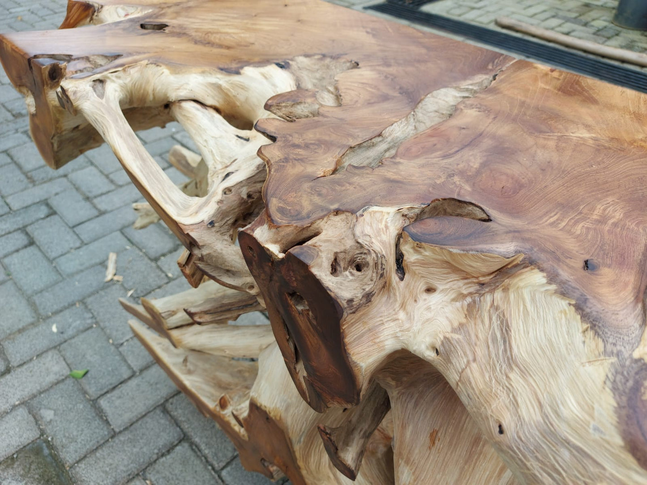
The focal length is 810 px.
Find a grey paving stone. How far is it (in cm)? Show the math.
Pixel: (70, 420)
Edges: (49, 390), (91, 451)
Apparent span = sqrt((91 - 49)**2 + (451 - 390)**2) = 74 px
Actual span ~ 17.5 cm
Distance = focal length * actual span / apparent span = 810 * 17.5 / 74 = 191.6 cm
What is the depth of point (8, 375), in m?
2.02
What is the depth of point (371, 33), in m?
1.77
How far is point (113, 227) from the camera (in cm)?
245.5
